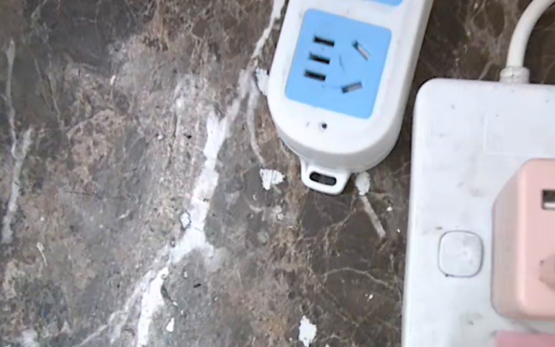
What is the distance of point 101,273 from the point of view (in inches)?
8.80

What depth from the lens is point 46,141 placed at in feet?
0.794

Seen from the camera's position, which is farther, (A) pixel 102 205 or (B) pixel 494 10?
(A) pixel 102 205

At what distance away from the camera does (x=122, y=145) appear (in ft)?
0.766

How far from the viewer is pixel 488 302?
0.509ft

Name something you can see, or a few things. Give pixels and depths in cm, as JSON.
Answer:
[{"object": "pink plug", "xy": [551, 237], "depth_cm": 11.3}, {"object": "white power strip", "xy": [453, 140], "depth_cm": 17.0}]

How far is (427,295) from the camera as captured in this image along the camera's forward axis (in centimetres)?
16.2

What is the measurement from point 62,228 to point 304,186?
0.106 m

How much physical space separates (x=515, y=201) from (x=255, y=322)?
0.122 meters

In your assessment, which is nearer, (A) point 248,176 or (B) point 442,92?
(B) point 442,92

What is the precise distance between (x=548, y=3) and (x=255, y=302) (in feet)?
0.548

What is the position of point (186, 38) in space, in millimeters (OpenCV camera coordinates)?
(-36, -53, 237)

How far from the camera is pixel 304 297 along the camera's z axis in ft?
0.659

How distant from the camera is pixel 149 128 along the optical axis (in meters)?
0.232

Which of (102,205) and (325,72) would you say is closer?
(325,72)

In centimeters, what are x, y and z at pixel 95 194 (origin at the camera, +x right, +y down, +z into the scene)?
(-7.5, 1.1, 23.2)

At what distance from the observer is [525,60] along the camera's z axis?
0.200m

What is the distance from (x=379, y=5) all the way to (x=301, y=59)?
35 mm
